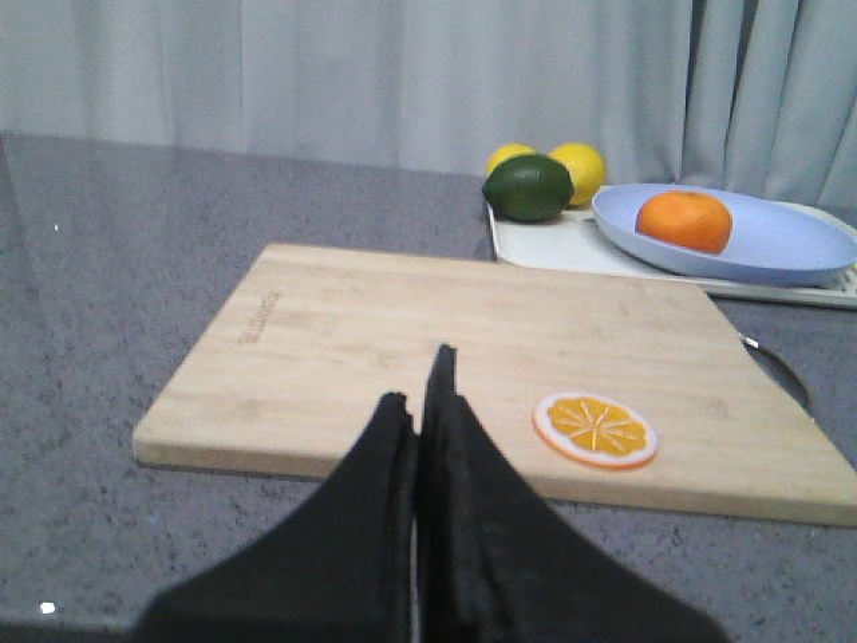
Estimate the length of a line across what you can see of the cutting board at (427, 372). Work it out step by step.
Real size ≈ 33.2 cm
Endpoints: (190, 352), (798, 405)
Size in the image = √((798 − 190)² + (405 − 352)²) = 610 px
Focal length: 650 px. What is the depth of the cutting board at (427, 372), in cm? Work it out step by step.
Depth = focal length × real size ÷ size in the image = 650 × 33.2 ÷ 610 = 35.4 cm
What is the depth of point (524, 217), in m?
0.642
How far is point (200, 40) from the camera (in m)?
0.753
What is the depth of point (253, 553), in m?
0.067
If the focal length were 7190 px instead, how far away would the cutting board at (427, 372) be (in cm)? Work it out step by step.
Depth = focal length × real size ÷ size in the image = 7190 × 33.2 ÷ 610 = 391.3 cm
